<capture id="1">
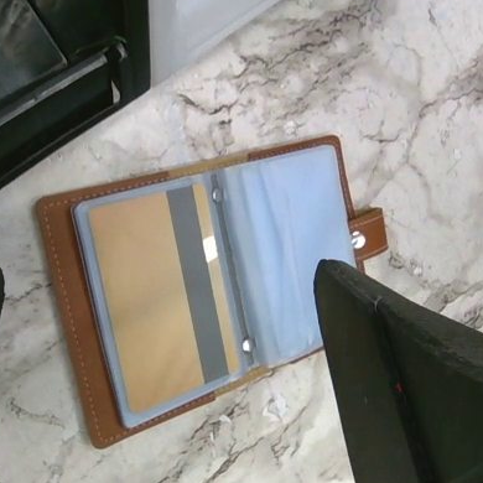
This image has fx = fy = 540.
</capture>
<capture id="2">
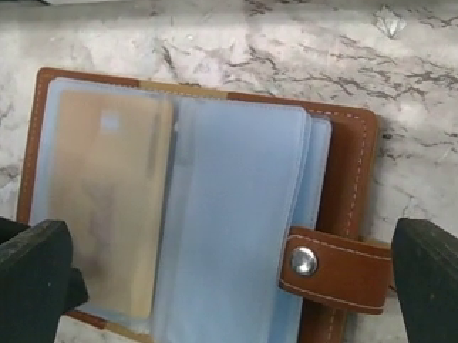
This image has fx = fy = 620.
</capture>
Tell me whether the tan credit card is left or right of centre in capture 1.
Left

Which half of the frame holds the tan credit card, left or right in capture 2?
Left

